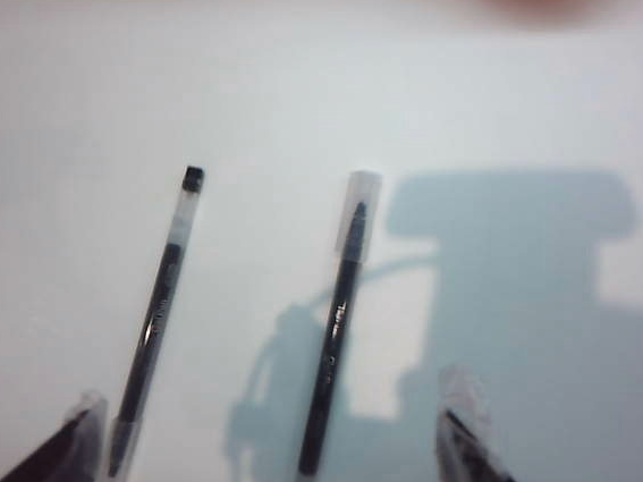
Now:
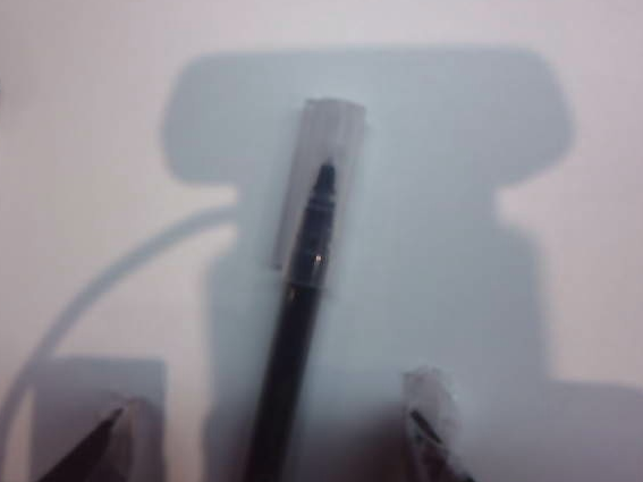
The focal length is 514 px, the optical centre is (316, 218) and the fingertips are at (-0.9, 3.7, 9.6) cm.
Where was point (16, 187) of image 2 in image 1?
[212, 220]
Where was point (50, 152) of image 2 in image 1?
[228, 203]
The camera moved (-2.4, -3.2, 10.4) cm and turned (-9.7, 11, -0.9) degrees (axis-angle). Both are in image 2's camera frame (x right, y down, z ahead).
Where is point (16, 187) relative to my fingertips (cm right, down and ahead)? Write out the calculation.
Same point in image 1: (212, 220)
Lens distortion: small
Corrected for the turn = (212, 220) rotated by (9.7, -11, 0.9) degrees = (102, 127)
Disparity in x = 102 - 16 = 86 px
Pixels from centre = 102 - 316 = -214 px
Depth = (focal length * move right - pixels from centre * move ahead) / disparity = (514 * (-2.4) - (-214) * 10.4) / 86 = (-1233.6 - (-2225.6)) / 86 = 992 / 86 = 11.5 cm
Right of the camera = (x - centre x) * depth / focal length = (16 - 316) * 11.5 / 514 = -6.7 cm
Down from the camera = (y - centre y) * depth / focal length = (187 - 218) * 11.5 / 514 = -0.7 cm
Offset = (right, down, depth) - fingertips = (-6.7, -0.7, 11.5) - (-0.9, 3.7, 9.6) = (-5.8, -4.4, 1.9) cm
Is that point where the fingertips would close? no
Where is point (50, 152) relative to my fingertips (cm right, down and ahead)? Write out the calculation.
Same point in image 1: (228, 203)
Lens distortion: small
Corrected for the turn = (228, 203) rotated by (9.7, -11, 0.9) degrees = (119, 109)
Disparity in x = 119 - 50 = 69 px
Pixels from centre = 119 - 316 = -197 px
Depth = (focal length * move right - pixels from centre * move ahead) / disparity = (514 * (-2.4) - (-197) * 10.4) / 69 = (-1233.6 - (-2048.8)) / 69 = 815.2 / 69 = 11.8 cm
Right of the camera = (x - centre x) * depth / focal length = (50 - 316) * 11.8 / 514 = -6.1 cm
Down from the camera = (y - centre y) * depth / focal length = (152 - 218) * 11.8 / 514 = -1.5 cm
Offset = (right, down, depth) - fingertips = (-6.1, -1.5, 11.8) - (-0.9, 3.7, 9.6) = (-5.2, -5.2, 2.2) cm
Is that point where the fingertips would close? no
